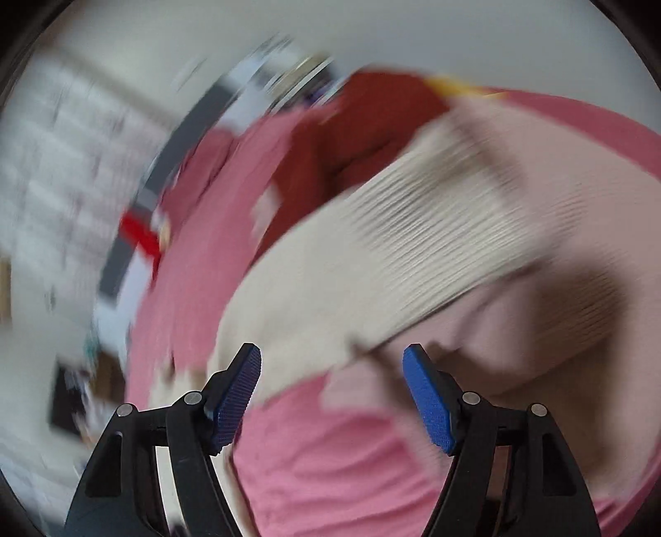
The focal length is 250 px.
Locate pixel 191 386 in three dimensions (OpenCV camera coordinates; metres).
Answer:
(-0.179, 0.137, 0.269)

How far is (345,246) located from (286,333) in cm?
7.6

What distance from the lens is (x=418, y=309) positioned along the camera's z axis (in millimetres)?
120

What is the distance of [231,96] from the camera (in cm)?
128.6

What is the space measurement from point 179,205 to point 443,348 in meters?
1.626

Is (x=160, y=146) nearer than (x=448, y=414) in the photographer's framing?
No

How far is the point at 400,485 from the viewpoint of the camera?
0.088m

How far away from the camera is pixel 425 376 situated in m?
0.084

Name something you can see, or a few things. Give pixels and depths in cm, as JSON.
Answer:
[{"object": "cream sleeve", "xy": [413, 231], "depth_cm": 13.4}, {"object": "pink sheet", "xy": [331, 454], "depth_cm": 11.9}]

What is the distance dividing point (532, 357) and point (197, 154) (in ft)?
5.467

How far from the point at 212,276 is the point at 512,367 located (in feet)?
1.222

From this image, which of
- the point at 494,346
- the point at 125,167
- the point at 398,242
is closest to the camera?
the point at 494,346

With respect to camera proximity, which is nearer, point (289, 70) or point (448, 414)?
point (448, 414)

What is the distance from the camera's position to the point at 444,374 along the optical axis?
83 mm

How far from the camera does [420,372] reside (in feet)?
0.290

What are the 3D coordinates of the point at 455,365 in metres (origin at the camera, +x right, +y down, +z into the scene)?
(0.058, 0.040, 0.104)

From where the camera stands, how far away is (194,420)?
0.061 m

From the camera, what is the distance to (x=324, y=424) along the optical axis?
13.1cm
